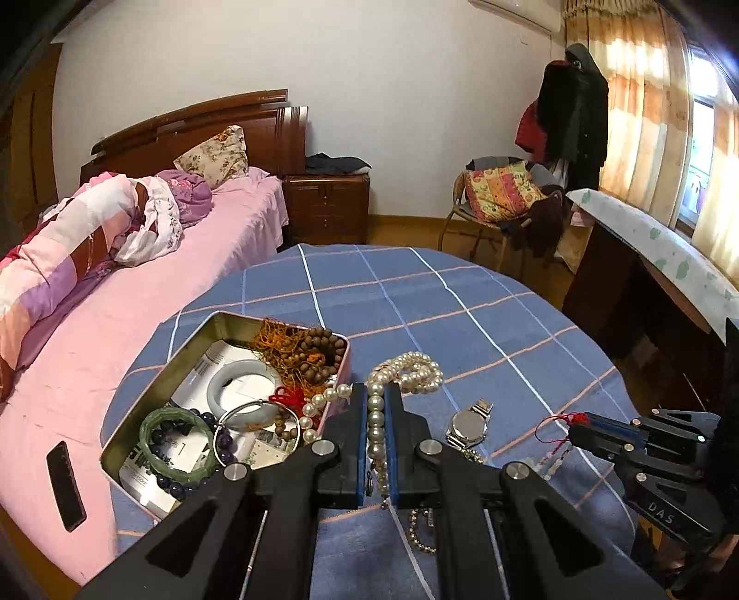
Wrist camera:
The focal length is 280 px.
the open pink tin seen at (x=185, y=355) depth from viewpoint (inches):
8.6
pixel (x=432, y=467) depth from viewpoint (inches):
2.8
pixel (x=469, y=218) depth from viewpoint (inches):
51.1
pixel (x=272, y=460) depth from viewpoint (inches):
7.5
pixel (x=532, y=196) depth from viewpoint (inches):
47.3
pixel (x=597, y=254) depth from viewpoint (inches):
36.7
